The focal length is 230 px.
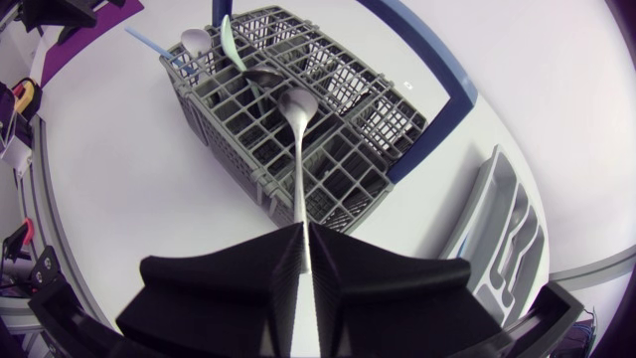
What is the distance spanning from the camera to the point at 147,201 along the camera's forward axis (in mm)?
217

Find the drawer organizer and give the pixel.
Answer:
(503,224)

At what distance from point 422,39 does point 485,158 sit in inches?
17.51

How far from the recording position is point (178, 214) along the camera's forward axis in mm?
222

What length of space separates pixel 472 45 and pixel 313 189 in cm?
62.1

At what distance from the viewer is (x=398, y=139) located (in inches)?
6.70

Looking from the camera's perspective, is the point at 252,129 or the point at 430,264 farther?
the point at 252,129

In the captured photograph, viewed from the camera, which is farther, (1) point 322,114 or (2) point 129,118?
(2) point 129,118

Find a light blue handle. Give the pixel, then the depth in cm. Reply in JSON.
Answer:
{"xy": [150, 44], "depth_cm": 13.2}

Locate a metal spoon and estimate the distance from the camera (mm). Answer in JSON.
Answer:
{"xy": [296, 104], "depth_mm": 150}

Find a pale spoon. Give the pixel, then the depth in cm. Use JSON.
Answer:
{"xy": [194, 42], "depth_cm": 15.1}

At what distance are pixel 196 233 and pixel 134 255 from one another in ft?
0.29

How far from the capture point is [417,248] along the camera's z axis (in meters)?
0.27

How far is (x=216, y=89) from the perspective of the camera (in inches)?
5.98

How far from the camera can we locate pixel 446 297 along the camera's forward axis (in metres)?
0.04

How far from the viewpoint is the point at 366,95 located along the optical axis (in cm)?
18.6

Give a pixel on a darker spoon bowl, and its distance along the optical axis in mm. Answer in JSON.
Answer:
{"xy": [263, 77], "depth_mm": 145}

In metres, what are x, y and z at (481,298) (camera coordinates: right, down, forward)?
(0.280, 0.212, 0.237)

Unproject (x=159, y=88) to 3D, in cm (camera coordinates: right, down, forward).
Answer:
(-22.8, -12.2, 27.4)

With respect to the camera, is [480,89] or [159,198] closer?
[159,198]

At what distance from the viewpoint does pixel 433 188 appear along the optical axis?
0.31 meters

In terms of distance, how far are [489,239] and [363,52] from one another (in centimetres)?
41.4
